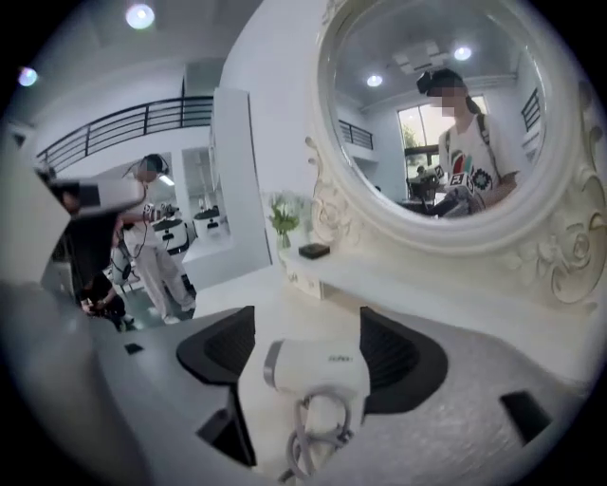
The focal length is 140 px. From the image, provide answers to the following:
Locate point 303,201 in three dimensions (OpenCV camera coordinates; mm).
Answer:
(-9, -126, 470)

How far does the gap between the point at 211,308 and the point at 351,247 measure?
0.429 metres

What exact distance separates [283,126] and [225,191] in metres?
0.566

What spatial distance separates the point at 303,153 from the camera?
0.420 metres

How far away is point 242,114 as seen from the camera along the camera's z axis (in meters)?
0.766

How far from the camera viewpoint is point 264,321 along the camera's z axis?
0.299 meters

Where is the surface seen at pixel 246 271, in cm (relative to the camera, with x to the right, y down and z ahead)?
(-43.7, 23.2, 99.0)

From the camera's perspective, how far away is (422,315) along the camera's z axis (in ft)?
0.471

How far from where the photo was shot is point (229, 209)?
2.825 ft

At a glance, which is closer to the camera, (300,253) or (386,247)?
(386,247)

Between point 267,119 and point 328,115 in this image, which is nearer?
point 328,115

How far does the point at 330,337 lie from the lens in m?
0.238

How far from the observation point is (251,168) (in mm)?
896

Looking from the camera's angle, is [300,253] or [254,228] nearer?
[300,253]

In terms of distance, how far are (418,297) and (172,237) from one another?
276.0 centimetres

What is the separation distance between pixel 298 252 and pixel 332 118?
38.3cm

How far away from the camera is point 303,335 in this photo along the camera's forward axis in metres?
0.251

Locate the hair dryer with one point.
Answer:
[318, 369]
